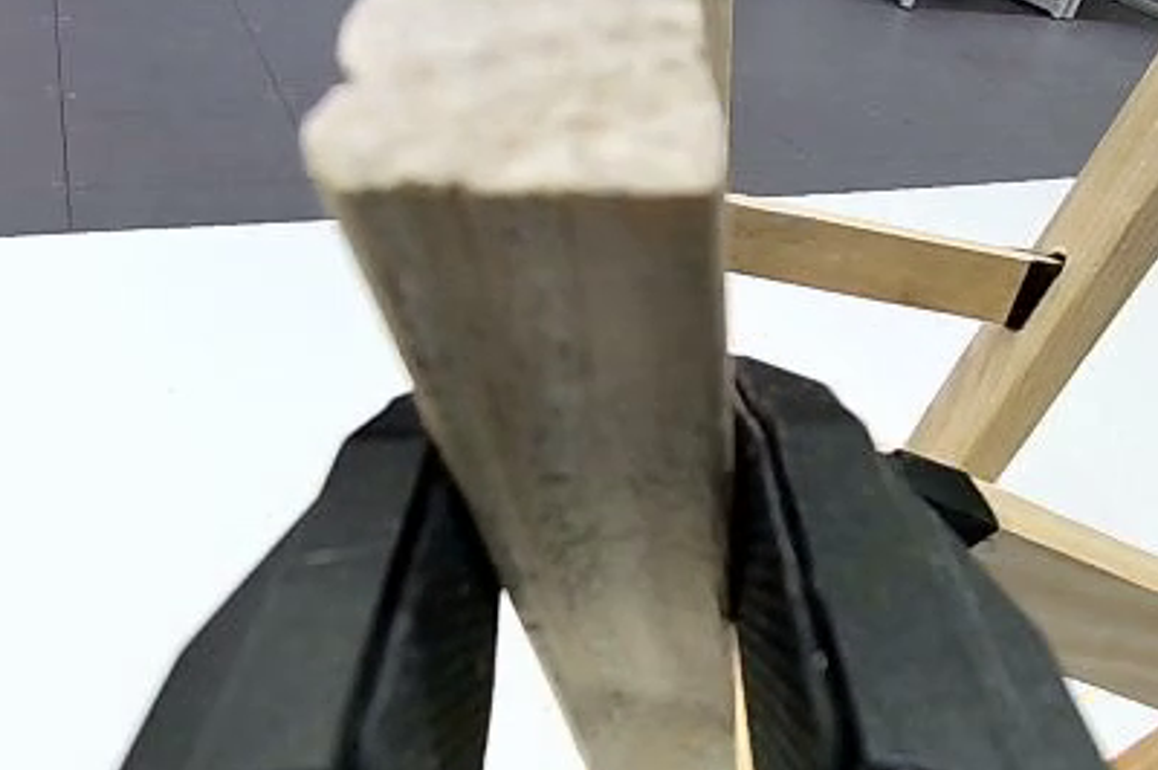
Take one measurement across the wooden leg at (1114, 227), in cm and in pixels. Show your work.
True size ≈ 2.1 cm
Edges: (1068, 197), (1155, 254)
Size in pixels = √((1155 - 1068)² + (254 - 197)²) = 104 px
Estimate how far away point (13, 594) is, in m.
0.27
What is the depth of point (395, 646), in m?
0.06
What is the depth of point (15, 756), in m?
0.23
